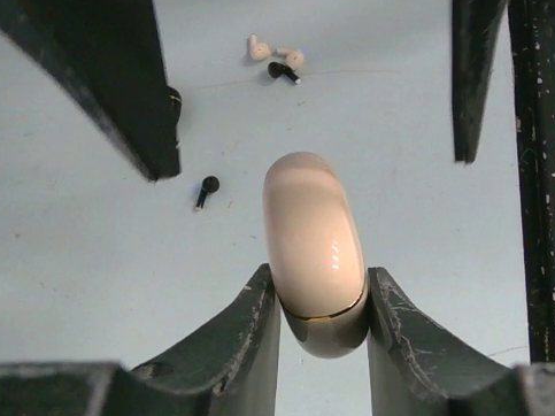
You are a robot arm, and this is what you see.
> What is the direct line distance between point x=334, y=210 and point x=210, y=226 (inches)?
approx. 13 inches
> Length of the straight line joining point x=269, y=102 and point x=508, y=177 (inches)?
approx. 9 inches
> Which is more close to camera, point x=334, y=210 or point x=210, y=226?
point x=334, y=210
> Estimate how far from the lens point x=191, y=351 is. I need it in inches.
approx. 3 inches
> Is the camera more than 44 inches away from point x=167, y=191? True or false?
false
> Which would the camera see as farther away: point x=269, y=102 or point x=508, y=177?
point x=269, y=102
